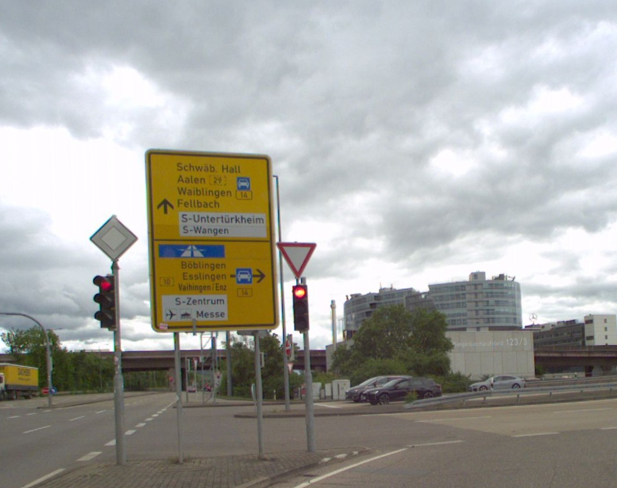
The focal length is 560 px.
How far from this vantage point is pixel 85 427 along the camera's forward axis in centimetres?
1969

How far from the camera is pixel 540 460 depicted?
29.4 ft

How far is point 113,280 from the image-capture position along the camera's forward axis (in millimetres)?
10176

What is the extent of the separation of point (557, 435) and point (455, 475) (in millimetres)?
6231

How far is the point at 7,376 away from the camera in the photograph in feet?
211

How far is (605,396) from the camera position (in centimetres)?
2619

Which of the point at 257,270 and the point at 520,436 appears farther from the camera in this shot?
the point at 520,436

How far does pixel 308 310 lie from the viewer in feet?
36.4

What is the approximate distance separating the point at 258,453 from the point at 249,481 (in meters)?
3.47

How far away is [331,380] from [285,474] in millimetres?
46344

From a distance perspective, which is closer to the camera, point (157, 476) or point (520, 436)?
point (157, 476)

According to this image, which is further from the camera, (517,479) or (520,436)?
(520,436)

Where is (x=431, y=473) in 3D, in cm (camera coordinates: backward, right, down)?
(-802, 193, 345)

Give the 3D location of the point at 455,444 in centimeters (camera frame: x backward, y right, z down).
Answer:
(-1178, 335, 438)

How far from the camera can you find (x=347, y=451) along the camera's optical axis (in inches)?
412

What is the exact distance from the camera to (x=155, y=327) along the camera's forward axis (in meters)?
10.2

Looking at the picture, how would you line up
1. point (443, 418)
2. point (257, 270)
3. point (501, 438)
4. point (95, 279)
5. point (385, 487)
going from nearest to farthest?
point (385, 487)
point (95, 279)
point (257, 270)
point (501, 438)
point (443, 418)

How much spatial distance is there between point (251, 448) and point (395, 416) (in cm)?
974

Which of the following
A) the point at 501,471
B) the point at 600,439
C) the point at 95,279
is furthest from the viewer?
the point at 600,439

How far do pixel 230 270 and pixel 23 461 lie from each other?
601 cm

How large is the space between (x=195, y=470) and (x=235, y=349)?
56.1 meters

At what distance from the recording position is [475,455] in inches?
389

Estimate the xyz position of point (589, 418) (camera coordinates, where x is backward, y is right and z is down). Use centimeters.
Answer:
(-1686, 930, 546)
